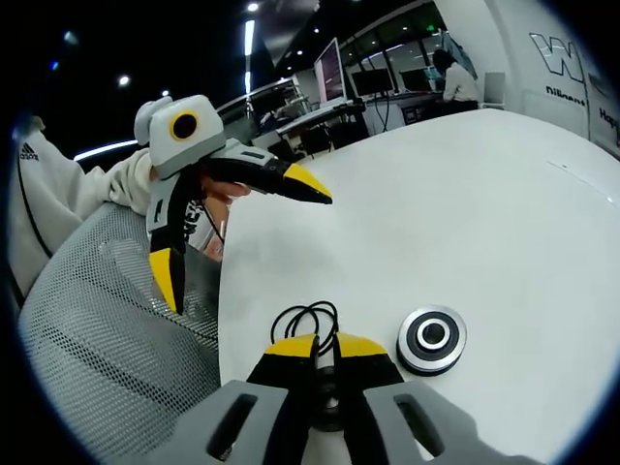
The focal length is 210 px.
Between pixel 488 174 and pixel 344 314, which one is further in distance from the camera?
pixel 488 174

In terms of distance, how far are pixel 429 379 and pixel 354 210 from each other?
20.6 cm

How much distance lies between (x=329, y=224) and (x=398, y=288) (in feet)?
0.415

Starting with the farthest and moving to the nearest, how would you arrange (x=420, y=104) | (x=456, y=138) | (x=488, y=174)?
1. (x=420, y=104)
2. (x=456, y=138)
3. (x=488, y=174)

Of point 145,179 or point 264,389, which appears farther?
point 145,179

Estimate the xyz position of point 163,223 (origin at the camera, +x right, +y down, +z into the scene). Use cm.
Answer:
(-12.3, -1.2, 12.9)

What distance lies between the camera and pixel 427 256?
15.8cm

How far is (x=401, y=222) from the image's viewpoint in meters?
0.205

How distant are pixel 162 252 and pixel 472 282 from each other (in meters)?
0.231

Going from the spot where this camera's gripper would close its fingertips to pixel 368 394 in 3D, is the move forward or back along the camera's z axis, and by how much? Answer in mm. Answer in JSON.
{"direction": "back", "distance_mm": 76}

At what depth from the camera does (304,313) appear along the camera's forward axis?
15.9 cm

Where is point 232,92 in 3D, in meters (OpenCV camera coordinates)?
(-1.775, -3.009, 3.183)

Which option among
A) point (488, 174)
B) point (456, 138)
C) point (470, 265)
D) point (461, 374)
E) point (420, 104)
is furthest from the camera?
point (420, 104)

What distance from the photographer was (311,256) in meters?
0.216

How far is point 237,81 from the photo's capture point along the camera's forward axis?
9.856 ft

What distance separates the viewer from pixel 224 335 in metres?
0.166

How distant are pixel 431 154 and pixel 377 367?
1.219 ft

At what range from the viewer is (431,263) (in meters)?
0.151

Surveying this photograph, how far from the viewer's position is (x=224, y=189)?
20.7 cm

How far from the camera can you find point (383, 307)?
0.139 m

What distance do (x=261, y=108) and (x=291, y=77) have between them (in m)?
1.433

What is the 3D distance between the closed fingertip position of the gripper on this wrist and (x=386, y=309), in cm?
4.8

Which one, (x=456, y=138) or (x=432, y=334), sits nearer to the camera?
(x=432, y=334)

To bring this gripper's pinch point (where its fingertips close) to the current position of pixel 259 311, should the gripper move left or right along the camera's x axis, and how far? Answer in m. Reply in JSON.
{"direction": "left", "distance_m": 0.059}

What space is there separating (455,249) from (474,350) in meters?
0.091

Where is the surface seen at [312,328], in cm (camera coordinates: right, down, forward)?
(-0.4, 6.9, 14.6)

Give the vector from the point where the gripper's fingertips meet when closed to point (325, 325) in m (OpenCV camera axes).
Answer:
(0.001, 0.004, 0.020)
